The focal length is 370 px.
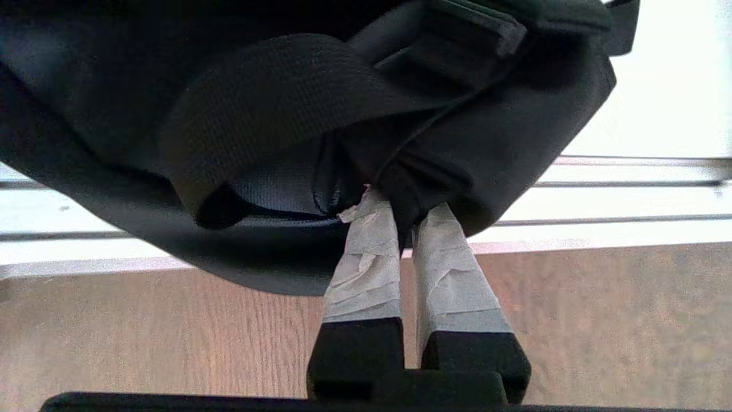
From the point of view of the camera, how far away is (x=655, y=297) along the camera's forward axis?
21.58 inches

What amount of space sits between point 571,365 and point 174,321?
516 millimetres

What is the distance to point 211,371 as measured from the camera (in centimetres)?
39.8

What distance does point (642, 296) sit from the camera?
542mm

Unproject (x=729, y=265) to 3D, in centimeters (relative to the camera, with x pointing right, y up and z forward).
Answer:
(57.6, -8.8, 58.2)

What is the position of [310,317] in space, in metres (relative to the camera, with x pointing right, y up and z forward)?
(-0.065, -0.122, 0.424)

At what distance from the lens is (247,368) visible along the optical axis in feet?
1.337

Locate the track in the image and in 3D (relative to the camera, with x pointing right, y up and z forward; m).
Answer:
(629, 195), at (0.320, 0.019, 0.446)

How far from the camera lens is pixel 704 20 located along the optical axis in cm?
42.7

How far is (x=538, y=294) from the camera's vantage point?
49.8 cm

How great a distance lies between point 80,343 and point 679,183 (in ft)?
2.323

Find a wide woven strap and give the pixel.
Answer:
(268, 103)

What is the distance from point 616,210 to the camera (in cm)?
44.2

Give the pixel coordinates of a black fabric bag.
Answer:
(320, 114)

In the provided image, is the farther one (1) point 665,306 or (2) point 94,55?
(1) point 665,306

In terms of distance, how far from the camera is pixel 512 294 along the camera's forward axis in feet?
1.600

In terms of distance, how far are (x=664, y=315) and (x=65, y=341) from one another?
30.55 inches

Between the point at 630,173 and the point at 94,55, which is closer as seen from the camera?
the point at 94,55

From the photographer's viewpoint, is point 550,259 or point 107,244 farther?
point 550,259

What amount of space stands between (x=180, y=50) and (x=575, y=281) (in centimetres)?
53.5
